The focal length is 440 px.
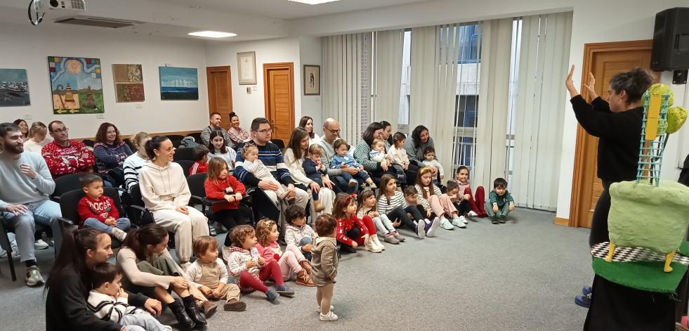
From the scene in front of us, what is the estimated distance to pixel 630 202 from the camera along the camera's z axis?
2.00 metres

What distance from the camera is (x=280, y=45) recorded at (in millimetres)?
8016

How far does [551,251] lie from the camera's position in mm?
4484

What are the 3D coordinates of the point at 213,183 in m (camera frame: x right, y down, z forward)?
(-1.24, 0.17, 4.22)

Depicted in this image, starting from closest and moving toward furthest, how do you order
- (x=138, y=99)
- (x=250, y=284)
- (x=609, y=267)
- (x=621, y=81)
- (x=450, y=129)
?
(x=609, y=267), (x=621, y=81), (x=250, y=284), (x=450, y=129), (x=138, y=99)

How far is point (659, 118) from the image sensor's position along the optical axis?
2.02 metres

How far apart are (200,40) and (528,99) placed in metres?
6.55

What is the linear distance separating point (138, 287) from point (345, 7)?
5.07 meters

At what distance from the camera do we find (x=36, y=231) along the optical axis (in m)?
3.85

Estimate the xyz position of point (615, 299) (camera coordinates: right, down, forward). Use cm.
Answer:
(131, 64, 215)

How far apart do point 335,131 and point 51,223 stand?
308cm

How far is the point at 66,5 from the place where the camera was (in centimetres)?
394

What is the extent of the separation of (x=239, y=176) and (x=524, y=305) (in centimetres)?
286

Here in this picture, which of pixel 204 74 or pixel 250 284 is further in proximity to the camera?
pixel 204 74

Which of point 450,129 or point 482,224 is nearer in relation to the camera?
point 482,224

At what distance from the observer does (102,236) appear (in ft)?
8.12

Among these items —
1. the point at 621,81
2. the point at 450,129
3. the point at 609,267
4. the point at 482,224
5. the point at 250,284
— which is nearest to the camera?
the point at 609,267

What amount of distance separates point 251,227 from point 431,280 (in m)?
1.57

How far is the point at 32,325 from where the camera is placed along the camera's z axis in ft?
9.85

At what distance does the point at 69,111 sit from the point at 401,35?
5.60m

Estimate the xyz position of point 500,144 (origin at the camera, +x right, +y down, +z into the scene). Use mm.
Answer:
(2175, -294, 6207)

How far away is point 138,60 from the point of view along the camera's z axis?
824 cm
